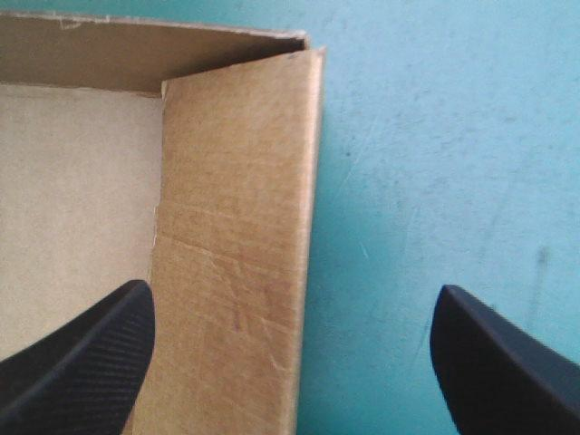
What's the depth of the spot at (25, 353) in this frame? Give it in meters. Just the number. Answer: 0.082
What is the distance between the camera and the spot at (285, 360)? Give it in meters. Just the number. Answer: 0.154
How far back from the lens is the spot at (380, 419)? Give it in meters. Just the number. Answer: 0.256
